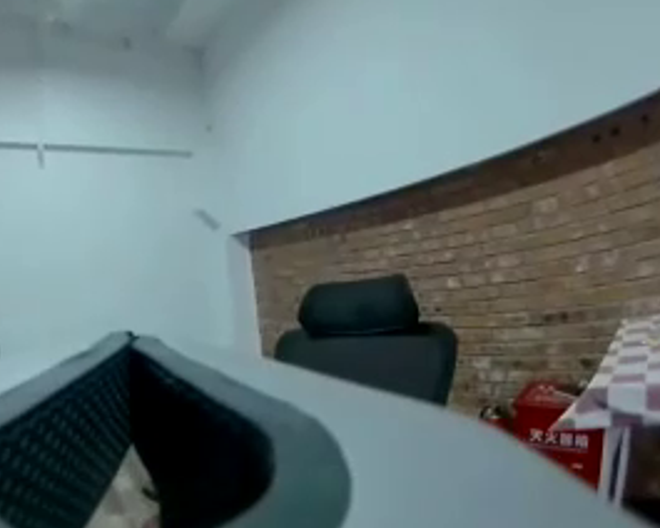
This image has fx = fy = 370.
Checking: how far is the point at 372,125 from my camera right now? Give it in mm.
1789
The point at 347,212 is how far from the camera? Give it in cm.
214.4
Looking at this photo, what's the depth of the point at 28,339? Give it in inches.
72.5
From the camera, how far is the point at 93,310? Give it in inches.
83.9
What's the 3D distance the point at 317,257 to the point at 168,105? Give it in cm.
158.5
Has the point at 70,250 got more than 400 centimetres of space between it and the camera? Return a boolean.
false
